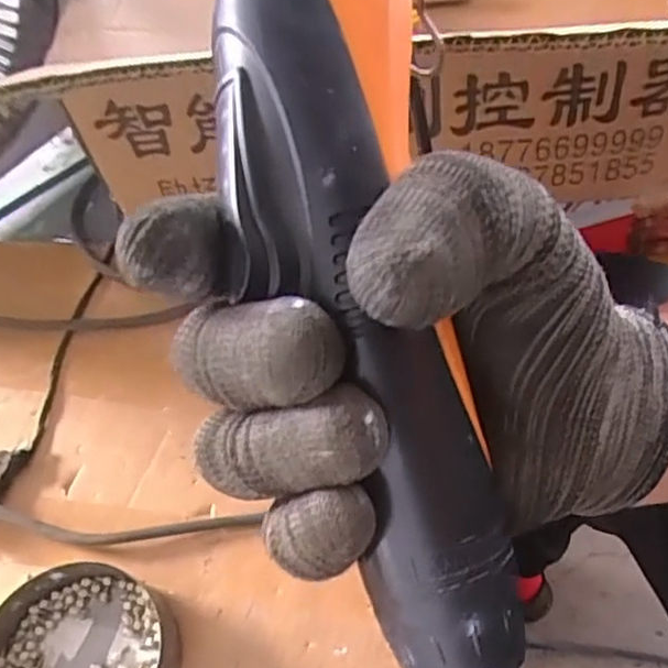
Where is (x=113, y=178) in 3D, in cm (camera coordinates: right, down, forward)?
(-15.2, -10.3, 54.8)

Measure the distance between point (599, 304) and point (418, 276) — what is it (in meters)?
0.067

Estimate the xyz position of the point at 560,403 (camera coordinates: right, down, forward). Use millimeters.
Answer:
(62, 20, 185)

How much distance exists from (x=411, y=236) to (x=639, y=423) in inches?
4.39

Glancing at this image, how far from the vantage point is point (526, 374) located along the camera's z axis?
0.181m

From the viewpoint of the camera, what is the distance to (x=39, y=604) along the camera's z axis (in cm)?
41.9

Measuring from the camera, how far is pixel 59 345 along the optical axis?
530mm

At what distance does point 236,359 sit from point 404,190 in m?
0.050

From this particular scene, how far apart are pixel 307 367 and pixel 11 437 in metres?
0.426

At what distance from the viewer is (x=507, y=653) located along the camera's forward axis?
0.160m

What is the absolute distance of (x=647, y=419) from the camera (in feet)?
0.686

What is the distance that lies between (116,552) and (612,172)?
43.0 centimetres

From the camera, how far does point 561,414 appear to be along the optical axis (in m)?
0.187

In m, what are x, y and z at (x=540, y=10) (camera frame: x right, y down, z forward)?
(0.180, -0.266, 0.635)

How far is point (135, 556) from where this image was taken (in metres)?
0.431

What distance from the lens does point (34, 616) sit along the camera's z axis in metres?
0.416

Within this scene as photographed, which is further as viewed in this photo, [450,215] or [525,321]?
[525,321]

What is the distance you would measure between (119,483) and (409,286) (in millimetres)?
375

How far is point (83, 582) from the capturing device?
0.425 metres
